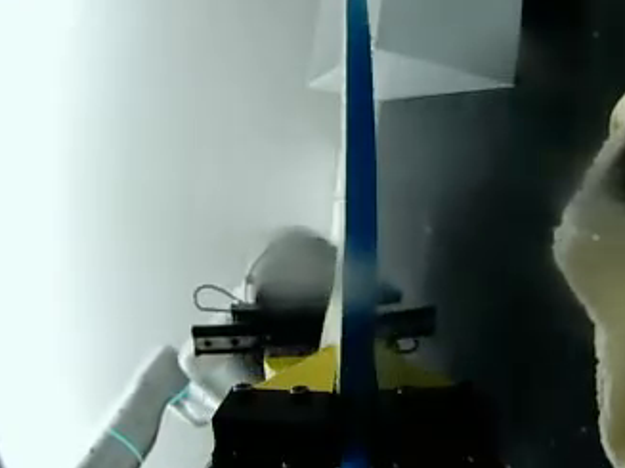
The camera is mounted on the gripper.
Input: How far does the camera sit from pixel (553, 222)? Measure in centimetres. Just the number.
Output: 27.1
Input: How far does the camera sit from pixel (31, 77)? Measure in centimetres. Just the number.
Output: 131.9
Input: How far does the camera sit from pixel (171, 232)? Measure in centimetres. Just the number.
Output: 154.6
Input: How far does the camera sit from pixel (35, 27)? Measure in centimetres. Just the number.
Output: 126.9
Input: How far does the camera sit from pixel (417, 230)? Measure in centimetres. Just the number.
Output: 51.8
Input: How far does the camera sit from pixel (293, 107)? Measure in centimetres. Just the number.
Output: 151.3
